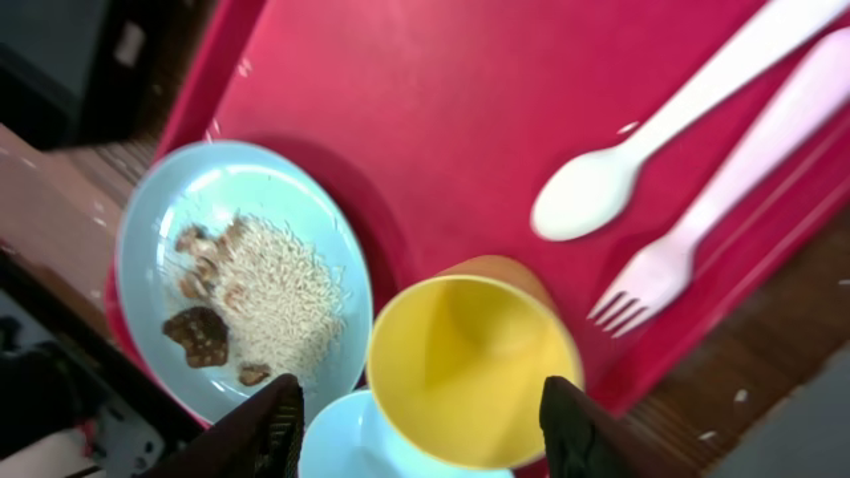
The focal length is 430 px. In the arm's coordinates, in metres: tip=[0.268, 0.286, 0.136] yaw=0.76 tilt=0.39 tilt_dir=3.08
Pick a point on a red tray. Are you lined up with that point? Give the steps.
Red tray: at (429, 100)
Going straight down, the gripper lands at: (489, 271)
Offset right in the picture: about -0.036 m
Offset up in the picture: about 0.087 m
Picture right, in the arm's axes = (cos(yaw), sin(yaw)) = (cos(0.76), sin(0.76)) = (0.725, 0.689)
Picture up, in the arm's axes = (-sin(yaw), cos(yaw)) = (-0.689, 0.725)
Move = offset right * picture right + offset up * picture up = -0.036 * (0.725, 0.689) + 0.087 * (-0.689, 0.725) = (-0.086, 0.038) m
Target = tip + move = (0.268, 0.286) + (-0.086, 0.038) = (0.182, 0.324) m
Length of the move = sqrt((-0.086)^2 + 0.038^2) = 0.094 m
Lined up (within 0.02 m)? 0.094 >= 0.02, so no
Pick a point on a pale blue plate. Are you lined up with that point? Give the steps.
Pale blue plate: at (222, 178)
Going straight down, the gripper lands at: (489, 271)
Offset right in the picture: about -0.168 m
Offset up in the picture: about 0.045 m
Picture right, in the arm's axes = (cos(yaw), sin(yaw)) = (cos(0.76), sin(0.76)) = (0.725, 0.689)
Picture up, in the arm's axes = (-sin(yaw), cos(yaw)) = (-0.689, 0.725)
Move = offset right * picture right + offset up * picture up = -0.168 * (0.725, 0.689) + 0.045 * (-0.689, 0.725) = (-0.153, -0.083) m
Target = tip + move = (0.268, 0.286) + (-0.153, -0.083) = (0.115, 0.203) m
Length of the move = sqrt((-0.153)^2 + (-0.083)^2) = 0.174 m
Lined up (within 0.02 m)? 0.174 >= 0.02, so no
